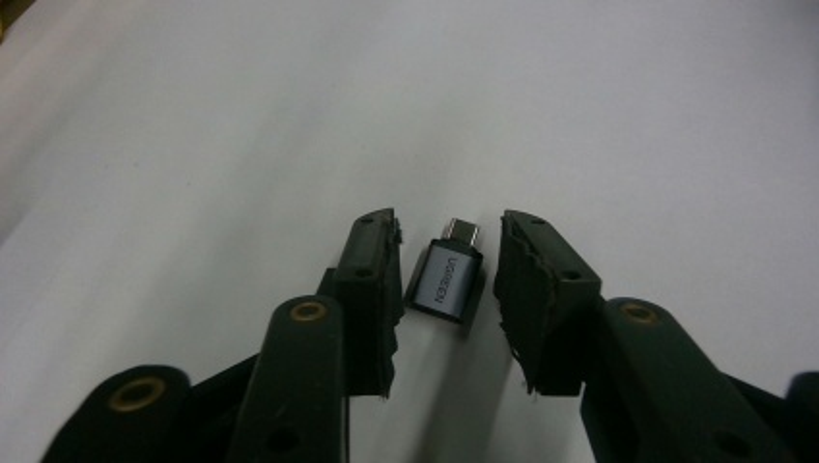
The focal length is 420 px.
### Tell me the width of the small grey USB adapter near x=441, y=286 in the real world. Reply in plain English.
The small grey USB adapter near x=441, y=286 has a width of 1.5 cm.

### Tell me the distance from the viewpoint to the small grey USB adapter near x=441, y=286. Reply in plain English.
Relative to the camera, the small grey USB adapter near x=441, y=286 sits at a depth of 10.5 cm.

